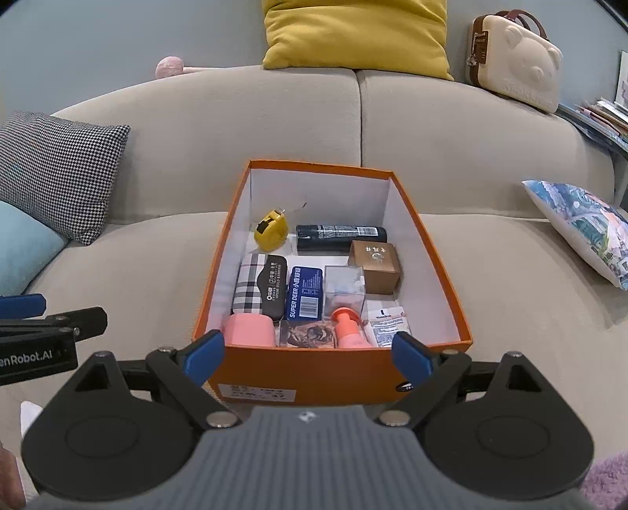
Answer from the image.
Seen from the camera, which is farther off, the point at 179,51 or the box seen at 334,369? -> The point at 179,51
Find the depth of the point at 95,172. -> 428 millimetres
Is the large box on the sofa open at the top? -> Yes, it is open
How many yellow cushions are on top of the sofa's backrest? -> Just one
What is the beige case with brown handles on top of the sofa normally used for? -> It is used for carrying and storing belongings.
